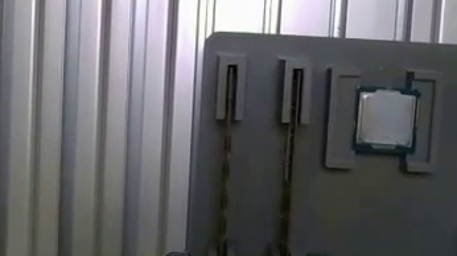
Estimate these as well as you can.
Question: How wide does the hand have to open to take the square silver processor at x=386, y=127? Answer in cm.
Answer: 3.4

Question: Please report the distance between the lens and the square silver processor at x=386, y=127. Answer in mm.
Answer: 293

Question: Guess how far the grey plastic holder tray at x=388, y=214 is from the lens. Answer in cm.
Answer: 30.8

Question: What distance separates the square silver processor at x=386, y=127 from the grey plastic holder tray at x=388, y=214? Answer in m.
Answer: 0.055

